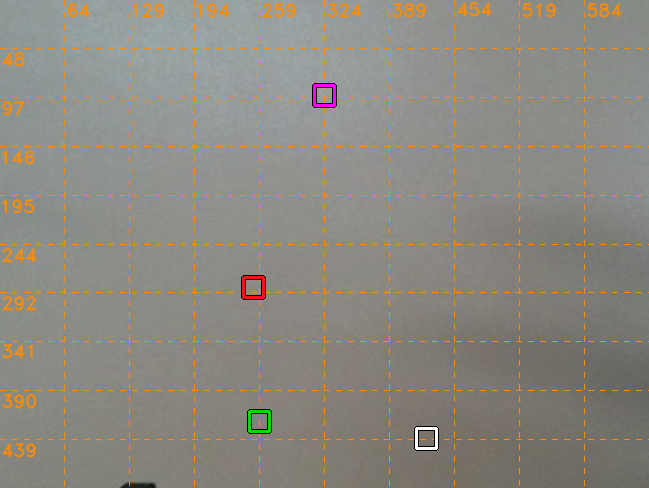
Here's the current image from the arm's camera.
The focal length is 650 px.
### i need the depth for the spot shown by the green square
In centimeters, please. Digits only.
60.2

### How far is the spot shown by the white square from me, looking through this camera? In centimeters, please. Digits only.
58.2

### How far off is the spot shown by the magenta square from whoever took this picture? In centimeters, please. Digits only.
54.5

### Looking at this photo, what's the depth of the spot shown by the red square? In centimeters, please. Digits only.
58.1

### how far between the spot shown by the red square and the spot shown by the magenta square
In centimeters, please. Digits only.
17.5

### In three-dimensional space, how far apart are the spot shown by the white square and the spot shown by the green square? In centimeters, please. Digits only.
15.4

